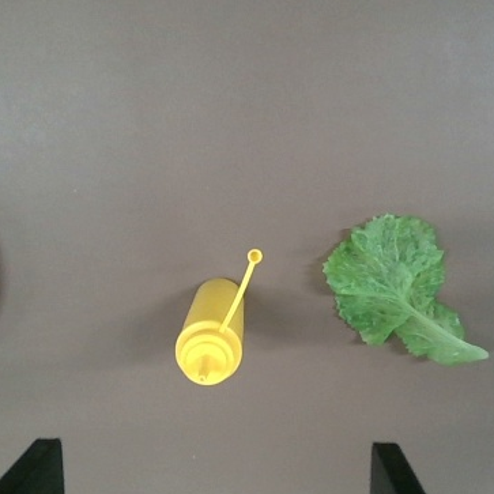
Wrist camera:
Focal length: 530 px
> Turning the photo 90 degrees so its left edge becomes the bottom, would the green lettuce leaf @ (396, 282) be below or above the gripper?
above
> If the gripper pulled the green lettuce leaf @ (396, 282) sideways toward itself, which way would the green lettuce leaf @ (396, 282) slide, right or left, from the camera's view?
left
